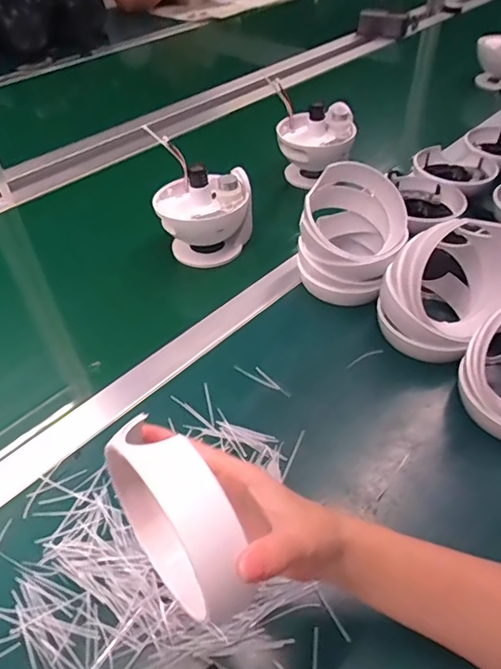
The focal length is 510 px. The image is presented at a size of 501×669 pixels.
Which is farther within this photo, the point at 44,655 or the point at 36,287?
the point at 36,287

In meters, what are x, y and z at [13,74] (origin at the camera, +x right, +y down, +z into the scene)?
(-0.599, -0.656, 1.292)

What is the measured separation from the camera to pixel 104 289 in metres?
0.953

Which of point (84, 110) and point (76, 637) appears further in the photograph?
point (84, 110)

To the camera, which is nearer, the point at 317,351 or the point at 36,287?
the point at 317,351

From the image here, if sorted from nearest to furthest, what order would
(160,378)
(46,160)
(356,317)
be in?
(160,378), (356,317), (46,160)

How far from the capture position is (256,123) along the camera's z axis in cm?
82.0

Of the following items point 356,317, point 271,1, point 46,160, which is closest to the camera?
point 356,317

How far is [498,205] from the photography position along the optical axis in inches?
27.85

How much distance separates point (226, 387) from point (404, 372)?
7.32 inches

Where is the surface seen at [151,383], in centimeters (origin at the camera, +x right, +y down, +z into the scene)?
(-10.0, 4.9, 51.5)

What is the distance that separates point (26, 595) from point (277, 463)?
0.711 feet

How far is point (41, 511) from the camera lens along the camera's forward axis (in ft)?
1.375

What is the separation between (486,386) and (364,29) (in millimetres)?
1259

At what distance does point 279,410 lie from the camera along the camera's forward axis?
49.1cm

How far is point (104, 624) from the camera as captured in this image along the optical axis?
356 mm

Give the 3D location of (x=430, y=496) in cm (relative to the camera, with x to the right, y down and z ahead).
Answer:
(15.2, 13.6, 43.0)

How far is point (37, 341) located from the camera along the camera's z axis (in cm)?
100.7

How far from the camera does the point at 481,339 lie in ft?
1.526

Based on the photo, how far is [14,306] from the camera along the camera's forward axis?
0.983 metres

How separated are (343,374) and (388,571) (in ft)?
0.803

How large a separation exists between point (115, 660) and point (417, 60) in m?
1.757

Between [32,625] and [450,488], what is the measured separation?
0.340 meters
